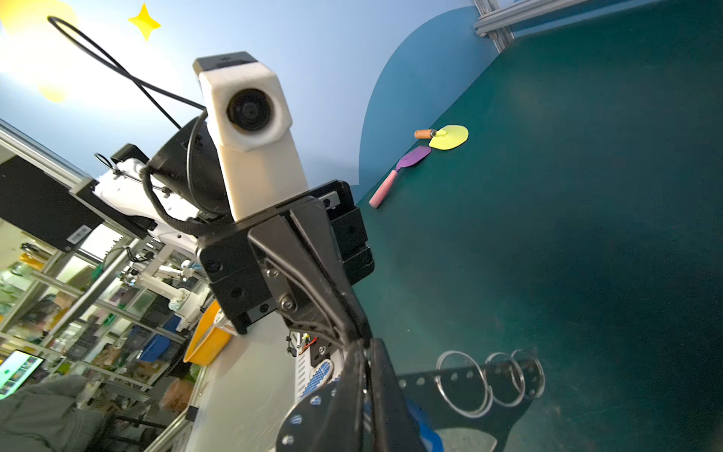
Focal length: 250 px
The spot at pixel [135, 89] sits 586mm from the camera.
Of the spot at pixel [343, 281] and the spot at pixel [238, 190], the lower depth value goes to the spot at pixel [343, 281].
The spot at pixel [444, 164] lies at roughly 561mm from the camera.
